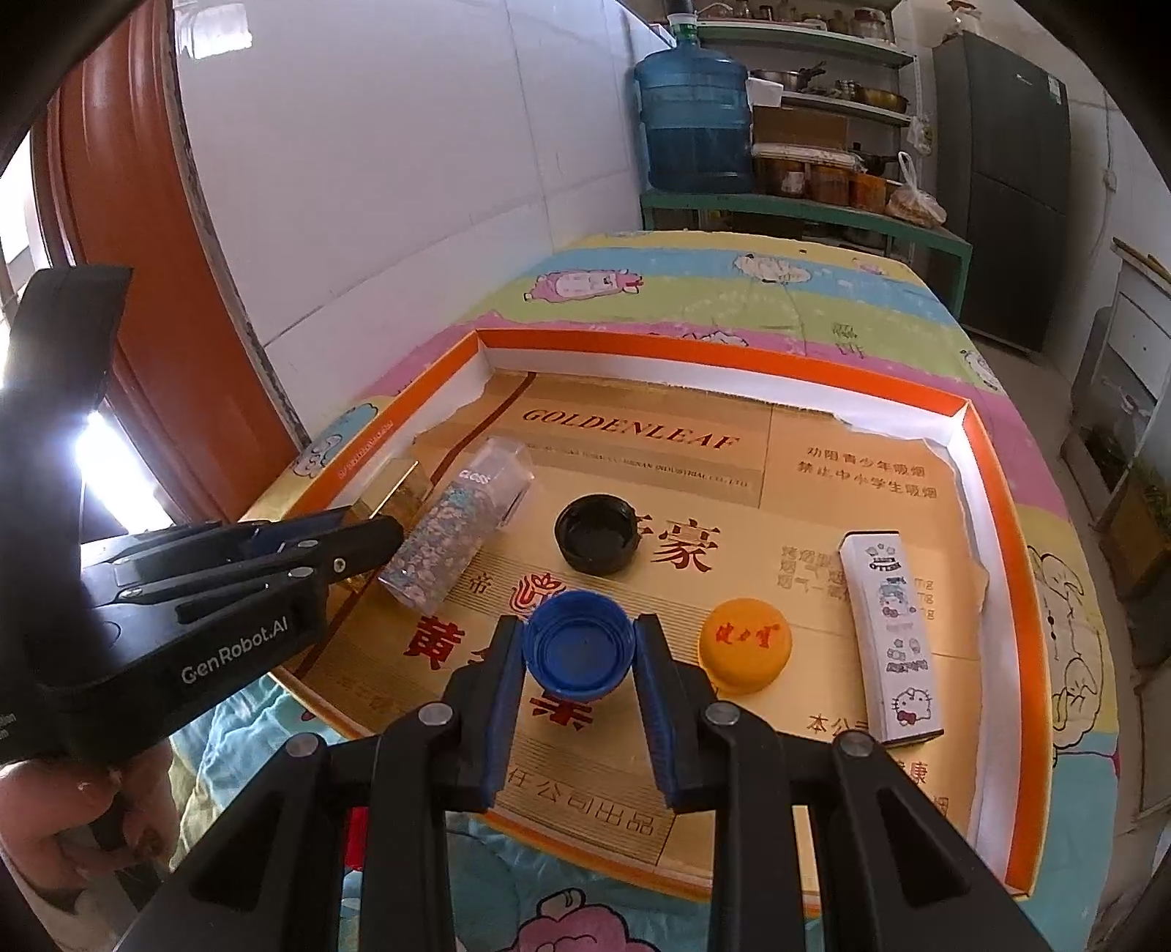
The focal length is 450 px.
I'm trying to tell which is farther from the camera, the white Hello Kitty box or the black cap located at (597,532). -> the black cap
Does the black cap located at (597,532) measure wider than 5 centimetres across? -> no
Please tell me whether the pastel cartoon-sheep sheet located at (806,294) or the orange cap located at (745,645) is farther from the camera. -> the pastel cartoon-sheep sheet
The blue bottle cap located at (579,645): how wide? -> 3.0 centimetres
